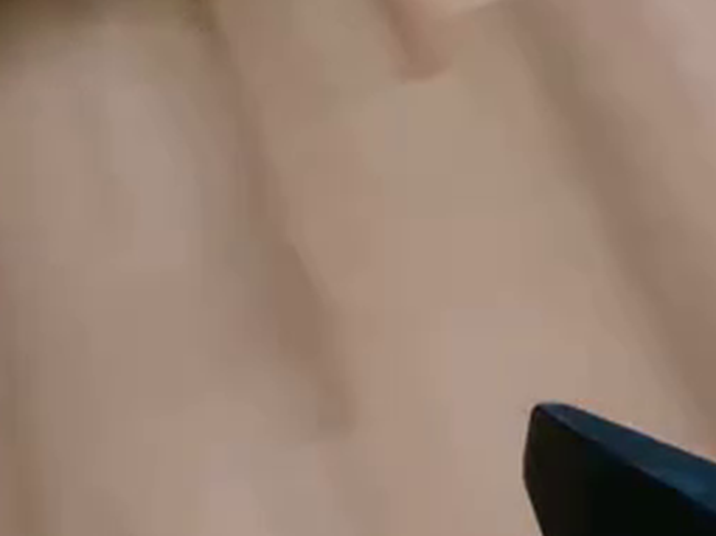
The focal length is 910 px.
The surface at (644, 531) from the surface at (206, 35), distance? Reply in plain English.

Best guess: 37.5 centimetres.

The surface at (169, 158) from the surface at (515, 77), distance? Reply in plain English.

Best guess: 15.1 centimetres.

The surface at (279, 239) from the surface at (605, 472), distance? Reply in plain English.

Best guess: 29.3 centimetres.

